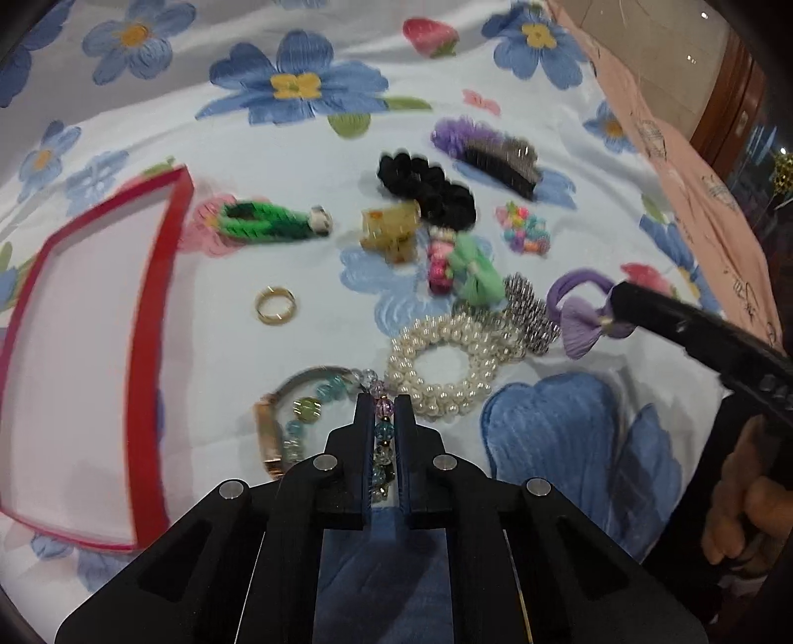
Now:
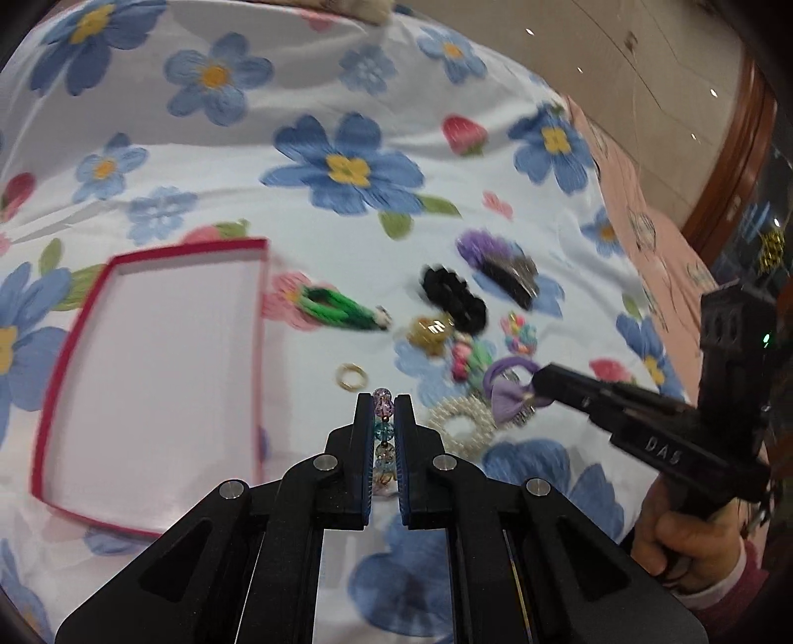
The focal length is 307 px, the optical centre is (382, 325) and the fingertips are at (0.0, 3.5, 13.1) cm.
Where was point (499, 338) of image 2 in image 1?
[495, 233]
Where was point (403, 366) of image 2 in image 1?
[353, 280]
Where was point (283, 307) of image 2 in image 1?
[201, 235]
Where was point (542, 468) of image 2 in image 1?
[570, 419]
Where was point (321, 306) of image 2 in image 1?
[241, 222]
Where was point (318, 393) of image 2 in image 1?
[231, 333]
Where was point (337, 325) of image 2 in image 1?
[261, 241]
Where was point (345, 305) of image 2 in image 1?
[273, 215]
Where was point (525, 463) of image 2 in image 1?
[548, 415]
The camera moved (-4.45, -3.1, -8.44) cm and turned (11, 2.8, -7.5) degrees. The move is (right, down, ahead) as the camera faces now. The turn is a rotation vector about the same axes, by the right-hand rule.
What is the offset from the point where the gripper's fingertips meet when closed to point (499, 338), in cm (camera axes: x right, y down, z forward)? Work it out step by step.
Same point in image 1: (495, 233)
Lens distortion: too large to triangulate
Depth by eye ~ 32.2 cm
Right of the camera ~ 12.9 cm
Down from the camera ~ 1.4 cm
From the fingertips = (right, down, depth) - fingertips = (12.9, 1.4, 32.2) - (0.0, 3.5, 13.1) = (12.9, -2.1, 19.1) cm
Is that point where the fingertips would close? no
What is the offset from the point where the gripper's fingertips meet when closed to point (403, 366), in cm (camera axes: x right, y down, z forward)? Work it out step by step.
Same point in image 1: (353, 280)
Lens distortion: small
Corrected for the turn = (353, 280) rotated by (-11, -2.8, 7.5) degrees = (340, 335)
Parallax in x = 340 - 403 = -63 px
Pixels from centre = 340 - 382 = -42 px
Depth = (focal length * move right - pixels from centre * move ahead) / parallax = (307 * (-4.45) - (-42) * (-8.44)) / (-63) = (-1366.15 - 354.48) / (-63) = -1720.63 / (-63) = 27.3 cm
Right of the camera = (x - centre x) * depth / focal length = (403 - 382) * 27.3 / 307 = 1.9 cm
Down from the camera = (y - centre y) * depth / focal length = (366 - 325) * 27.3 / 307 = 3.6 cm
From the fingertips = (right, down, depth) - fingertips = (1.9, 3.6, 27.3) - (0.0, 3.5, 13.1) = (1.9, 0.1, 14.2) cm
Is that point where the fingertips would close? no
